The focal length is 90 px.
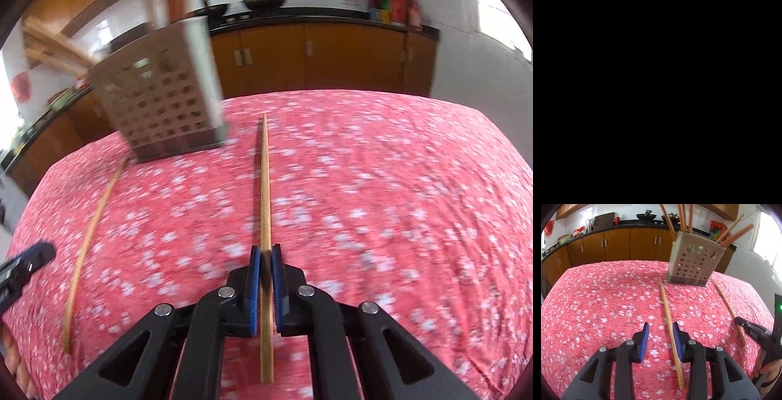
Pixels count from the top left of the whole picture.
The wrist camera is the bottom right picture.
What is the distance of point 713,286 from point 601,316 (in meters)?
0.335

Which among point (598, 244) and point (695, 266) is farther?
point (598, 244)

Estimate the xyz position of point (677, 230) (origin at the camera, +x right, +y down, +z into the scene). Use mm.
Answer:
(215, -980, 973)

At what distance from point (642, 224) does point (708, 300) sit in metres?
1.260

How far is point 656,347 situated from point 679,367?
50mm

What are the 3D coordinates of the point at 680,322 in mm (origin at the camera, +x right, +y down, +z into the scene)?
(37, 38, 173)

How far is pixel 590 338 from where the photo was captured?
0.388 feet

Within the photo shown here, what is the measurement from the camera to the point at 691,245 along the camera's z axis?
0.170 m

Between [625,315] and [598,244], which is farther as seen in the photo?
[598,244]

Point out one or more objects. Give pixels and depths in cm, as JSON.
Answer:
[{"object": "chopstick", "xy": [721, 296], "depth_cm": 25.9}, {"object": "red flowered tablecloth", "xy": [601, 302], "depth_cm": 17.3}, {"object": "perforated metal utensil holder", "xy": [696, 261], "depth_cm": 20.3}]

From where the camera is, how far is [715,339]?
153 mm

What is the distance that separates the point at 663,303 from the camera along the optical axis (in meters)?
0.198

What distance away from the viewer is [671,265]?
0.225 m

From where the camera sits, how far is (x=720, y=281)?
1.085ft

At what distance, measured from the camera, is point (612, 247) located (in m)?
0.986

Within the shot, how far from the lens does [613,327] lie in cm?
14.4

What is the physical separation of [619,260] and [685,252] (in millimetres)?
1300

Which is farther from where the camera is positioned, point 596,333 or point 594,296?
point 594,296
